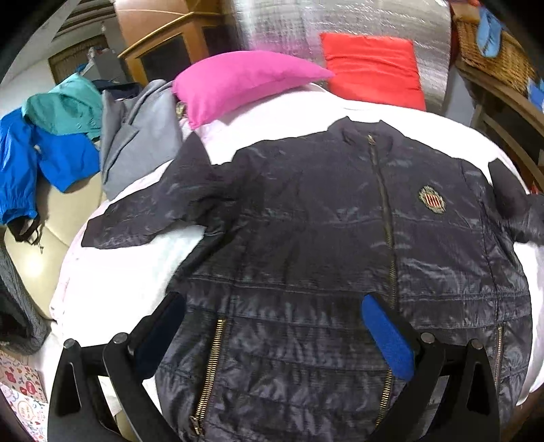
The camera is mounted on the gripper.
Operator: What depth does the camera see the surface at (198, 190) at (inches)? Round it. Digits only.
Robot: 9
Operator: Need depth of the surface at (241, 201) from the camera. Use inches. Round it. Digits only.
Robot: 11
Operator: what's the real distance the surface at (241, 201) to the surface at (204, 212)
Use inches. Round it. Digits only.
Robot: 2
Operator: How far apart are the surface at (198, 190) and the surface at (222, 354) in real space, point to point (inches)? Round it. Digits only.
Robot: 7
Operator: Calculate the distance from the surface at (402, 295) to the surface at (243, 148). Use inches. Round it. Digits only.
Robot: 13
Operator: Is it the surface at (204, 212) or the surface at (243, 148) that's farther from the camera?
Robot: surface at (243, 148)
